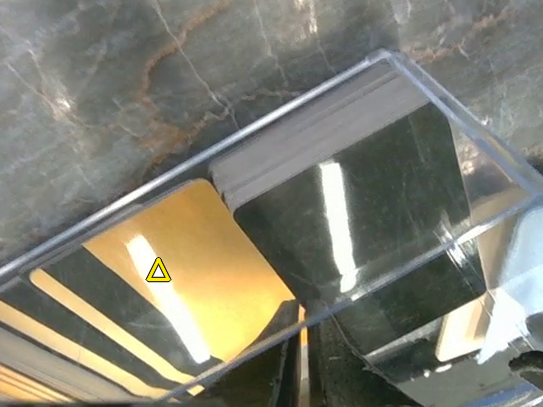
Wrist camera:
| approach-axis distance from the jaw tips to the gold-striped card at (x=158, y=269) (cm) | 0.9 |
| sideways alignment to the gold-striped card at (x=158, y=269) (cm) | left: 4.2 |
